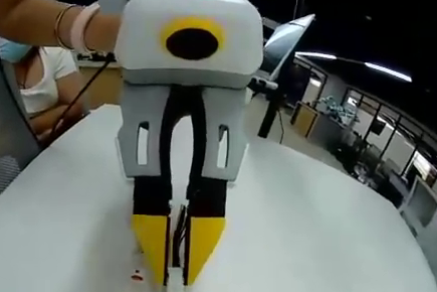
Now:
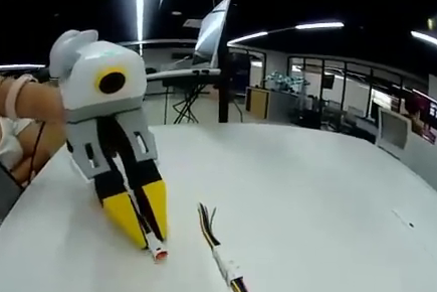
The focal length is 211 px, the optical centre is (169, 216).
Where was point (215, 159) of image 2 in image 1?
[241, 180]
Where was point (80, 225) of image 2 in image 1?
[87, 212]
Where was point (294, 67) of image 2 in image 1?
[350, 100]
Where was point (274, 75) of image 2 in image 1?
[329, 99]
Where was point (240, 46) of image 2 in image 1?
[306, 60]
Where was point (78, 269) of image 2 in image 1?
[72, 261]
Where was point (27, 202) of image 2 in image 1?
[43, 165]
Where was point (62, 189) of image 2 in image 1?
[81, 162]
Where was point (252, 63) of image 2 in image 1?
[311, 81]
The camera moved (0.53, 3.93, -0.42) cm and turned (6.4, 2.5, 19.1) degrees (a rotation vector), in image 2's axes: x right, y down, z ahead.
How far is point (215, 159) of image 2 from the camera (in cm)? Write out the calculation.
Same point in image 1: (241, 180)
Lens distortion: small
Corrected for the turn = (241, 180) rotated by (-6.4, -2.5, -19.1) degrees = (218, 184)
Disparity in y = 184 - 159 = 25 px
Pixels from centre = 184 - 216 = -32 px
Depth = (focal length × move down - pixels from centre × move ahead) / disparity = (211 × 3.93 - (-32) × (-0.42)) / 25 = (829.23 - 13.44) / 25 = 815.79 / 25 = 32.6 cm
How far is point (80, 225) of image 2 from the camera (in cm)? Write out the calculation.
Same point in image 1: (87, 212)
Lens distortion: too large to triangulate
Estimated depth ≈ 20.6 cm
